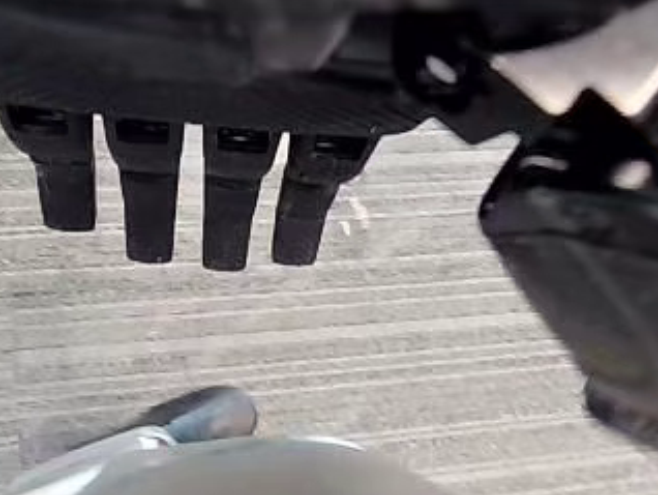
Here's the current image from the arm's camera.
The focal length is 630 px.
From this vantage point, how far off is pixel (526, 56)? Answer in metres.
approx. 0.068 metres
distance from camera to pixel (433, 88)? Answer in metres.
approx. 0.079 metres
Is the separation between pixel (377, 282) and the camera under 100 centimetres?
yes
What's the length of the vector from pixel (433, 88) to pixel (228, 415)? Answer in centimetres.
approx. 55.0 centimetres
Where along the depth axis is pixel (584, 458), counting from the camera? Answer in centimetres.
approx. 73.2 centimetres
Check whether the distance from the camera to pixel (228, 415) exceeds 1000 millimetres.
no
